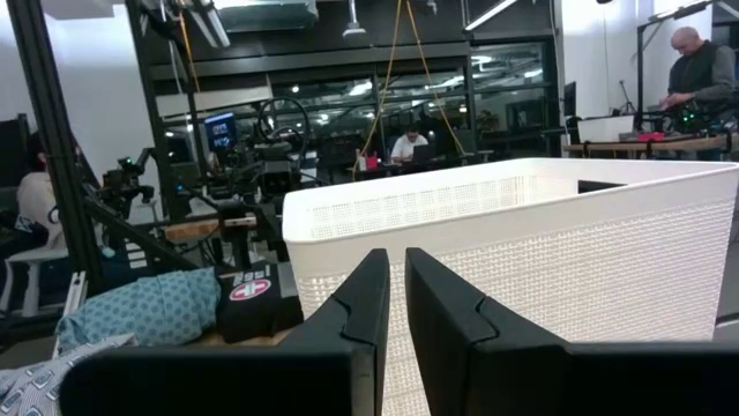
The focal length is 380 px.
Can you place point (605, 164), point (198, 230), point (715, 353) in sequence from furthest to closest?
point (198, 230) → point (605, 164) → point (715, 353)

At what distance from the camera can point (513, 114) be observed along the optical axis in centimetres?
466.8

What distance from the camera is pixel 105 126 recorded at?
2.502 m

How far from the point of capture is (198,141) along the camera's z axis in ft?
8.608

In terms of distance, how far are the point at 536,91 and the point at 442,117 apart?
4.565 feet

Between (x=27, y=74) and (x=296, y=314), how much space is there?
1.862 feet

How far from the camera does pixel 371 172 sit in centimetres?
366.9

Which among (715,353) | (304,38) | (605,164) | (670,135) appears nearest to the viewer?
(715,353)

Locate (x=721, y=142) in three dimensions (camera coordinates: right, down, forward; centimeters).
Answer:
(234.5, -42.3, 248.6)

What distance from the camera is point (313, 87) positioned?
3.651 m

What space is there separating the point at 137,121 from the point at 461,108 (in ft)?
10.801

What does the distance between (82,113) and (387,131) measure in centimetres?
263.1

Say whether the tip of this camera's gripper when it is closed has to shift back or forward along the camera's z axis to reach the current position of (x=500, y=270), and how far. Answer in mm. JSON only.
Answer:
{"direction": "forward", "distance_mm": 142}

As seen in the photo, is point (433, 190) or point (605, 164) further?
point (433, 190)

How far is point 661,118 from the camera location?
303.0cm

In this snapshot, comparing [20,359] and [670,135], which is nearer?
[20,359]

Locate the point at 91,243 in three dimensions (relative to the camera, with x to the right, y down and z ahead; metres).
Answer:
(-0.486, 0.065, 0.656)

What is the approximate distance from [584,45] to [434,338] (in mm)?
5654

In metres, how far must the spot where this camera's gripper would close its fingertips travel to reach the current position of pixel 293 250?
0.135

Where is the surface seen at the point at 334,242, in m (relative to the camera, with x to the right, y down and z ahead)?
(-0.021, 0.021, 0.227)

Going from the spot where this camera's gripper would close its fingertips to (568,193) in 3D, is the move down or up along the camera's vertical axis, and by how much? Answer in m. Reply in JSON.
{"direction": "up", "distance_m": 0.035}

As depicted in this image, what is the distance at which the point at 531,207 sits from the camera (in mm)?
247

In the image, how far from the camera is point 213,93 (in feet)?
10.193

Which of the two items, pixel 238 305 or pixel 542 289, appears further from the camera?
pixel 238 305

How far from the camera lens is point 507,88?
461.2 cm

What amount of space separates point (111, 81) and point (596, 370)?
3.123m

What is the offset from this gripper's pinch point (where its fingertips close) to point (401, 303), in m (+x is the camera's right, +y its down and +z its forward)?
(0.011, 0.044, 0.136)
